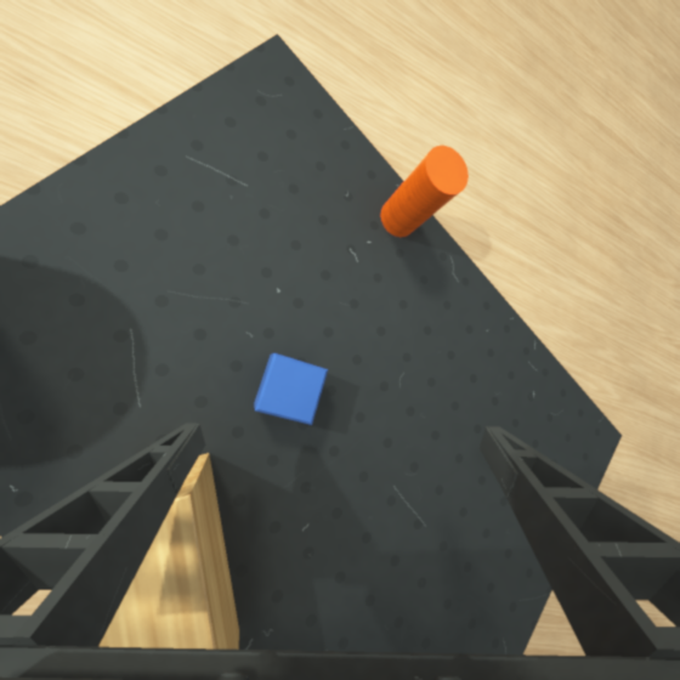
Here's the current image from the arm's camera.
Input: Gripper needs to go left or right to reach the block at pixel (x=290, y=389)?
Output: left
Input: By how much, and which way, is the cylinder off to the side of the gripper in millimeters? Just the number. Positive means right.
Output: 48
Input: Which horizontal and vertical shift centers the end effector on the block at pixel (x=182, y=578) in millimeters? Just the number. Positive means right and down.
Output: (-60, 47)
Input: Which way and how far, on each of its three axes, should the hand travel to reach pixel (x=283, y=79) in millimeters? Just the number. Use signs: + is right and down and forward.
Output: (-42, -161, 170)
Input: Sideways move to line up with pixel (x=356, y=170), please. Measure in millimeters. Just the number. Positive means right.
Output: 9
